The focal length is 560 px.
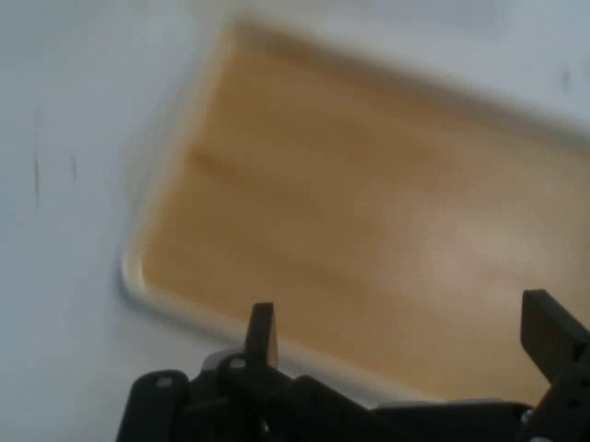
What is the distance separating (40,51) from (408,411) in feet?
1.221

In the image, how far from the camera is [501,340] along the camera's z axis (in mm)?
338

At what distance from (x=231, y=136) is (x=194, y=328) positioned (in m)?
0.127

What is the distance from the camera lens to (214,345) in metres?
0.337

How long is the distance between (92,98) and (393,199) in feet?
0.696

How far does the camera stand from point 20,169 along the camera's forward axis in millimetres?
365

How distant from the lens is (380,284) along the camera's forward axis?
0.346m

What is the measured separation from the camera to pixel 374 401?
1.080 feet

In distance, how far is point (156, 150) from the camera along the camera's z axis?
14.50 inches

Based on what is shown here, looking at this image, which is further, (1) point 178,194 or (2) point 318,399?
(1) point 178,194

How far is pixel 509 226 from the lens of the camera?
356 millimetres

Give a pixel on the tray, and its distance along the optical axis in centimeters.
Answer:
[369, 249], 35.2 centimeters

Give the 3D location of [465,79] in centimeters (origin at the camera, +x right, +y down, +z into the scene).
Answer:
(11.5, -9.6, 38.1)

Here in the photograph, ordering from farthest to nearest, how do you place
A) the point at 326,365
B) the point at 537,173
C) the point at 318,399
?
the point at 537,173 → the point at 326,365 → the point at 318,399

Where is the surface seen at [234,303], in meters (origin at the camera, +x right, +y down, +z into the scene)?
(-0.037, 0.051, 0.342)

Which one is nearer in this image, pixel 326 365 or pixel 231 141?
pixel 326 365

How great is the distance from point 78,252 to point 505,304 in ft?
0.873

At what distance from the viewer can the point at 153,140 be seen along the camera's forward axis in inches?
14.59
